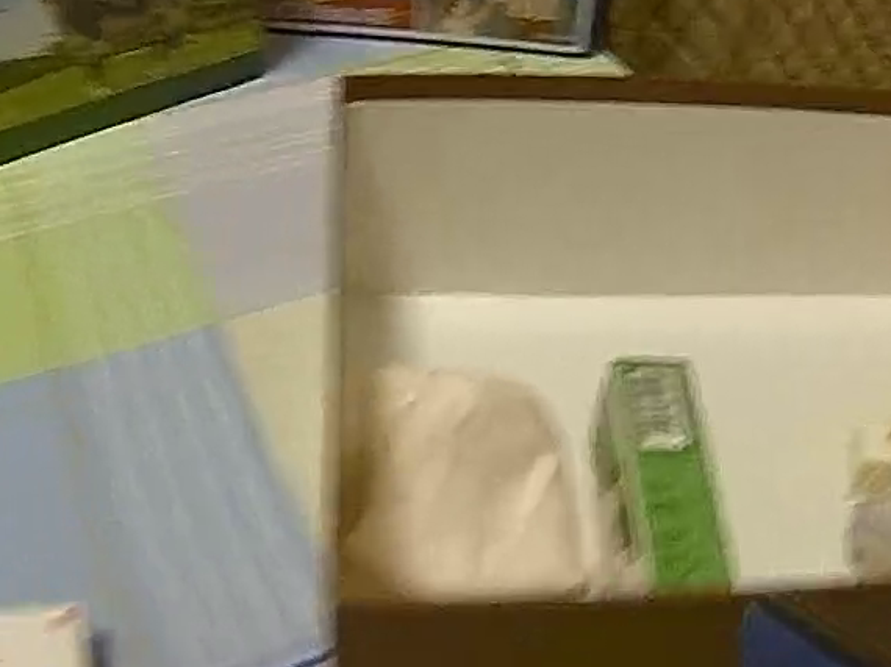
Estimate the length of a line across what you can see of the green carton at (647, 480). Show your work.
Actual size ≈ 4.0 cm
Endpoints: (601, 490), (712, 466)
Size in pixels = √((712 - 601)² + (490 - 466)²) = 114 px
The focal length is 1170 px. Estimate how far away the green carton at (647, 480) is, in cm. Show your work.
Depth = focal length · actual size / size in pixels = 1170 · 4.0 / 114 = 41.1 cm
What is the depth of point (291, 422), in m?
0.481
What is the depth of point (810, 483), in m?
0.457
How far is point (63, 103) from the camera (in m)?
0.601
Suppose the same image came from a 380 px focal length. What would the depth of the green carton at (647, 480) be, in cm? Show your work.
Depth = focal length · actual size / size in pixels = 380 · 4.0 / 114 = 13.3 cm
